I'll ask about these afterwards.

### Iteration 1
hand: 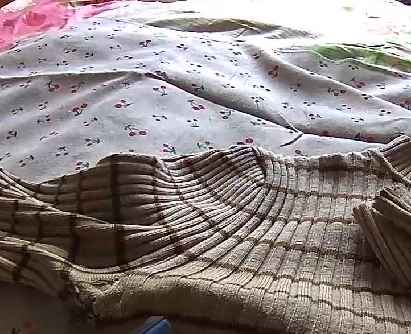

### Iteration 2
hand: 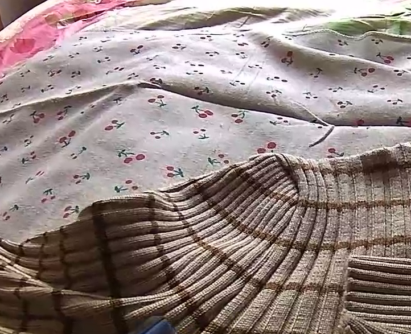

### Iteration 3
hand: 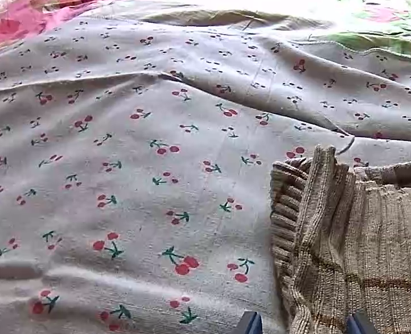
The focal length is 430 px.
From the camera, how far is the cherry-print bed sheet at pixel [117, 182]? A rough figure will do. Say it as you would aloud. Twenty-four centimetres.
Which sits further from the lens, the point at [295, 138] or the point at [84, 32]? The point at [84, 32].
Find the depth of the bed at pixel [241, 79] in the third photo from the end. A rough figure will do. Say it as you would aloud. Forty-four centimetres.
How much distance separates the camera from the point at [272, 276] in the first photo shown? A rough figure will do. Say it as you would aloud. Twenty-two centimetres.
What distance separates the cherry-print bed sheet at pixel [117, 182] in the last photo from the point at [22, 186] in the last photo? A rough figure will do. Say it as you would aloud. Seven centimetres.
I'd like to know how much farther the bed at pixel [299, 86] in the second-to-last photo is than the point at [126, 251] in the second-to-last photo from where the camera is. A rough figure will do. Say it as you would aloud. Eighteen centimetres.
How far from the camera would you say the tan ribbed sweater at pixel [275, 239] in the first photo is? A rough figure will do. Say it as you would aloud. Twenty-five centimetres.
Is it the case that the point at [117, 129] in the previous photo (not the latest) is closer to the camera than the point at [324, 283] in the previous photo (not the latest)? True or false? False.
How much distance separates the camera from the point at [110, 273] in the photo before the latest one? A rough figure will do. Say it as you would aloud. Seventeen centimetres.
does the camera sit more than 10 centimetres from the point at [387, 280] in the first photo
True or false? True.
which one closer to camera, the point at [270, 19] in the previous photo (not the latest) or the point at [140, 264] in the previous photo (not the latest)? The point at [140, 264] in the previous photo (not the latest).
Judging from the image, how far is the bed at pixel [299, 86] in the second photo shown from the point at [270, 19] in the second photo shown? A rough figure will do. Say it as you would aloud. Twenty centimetres.
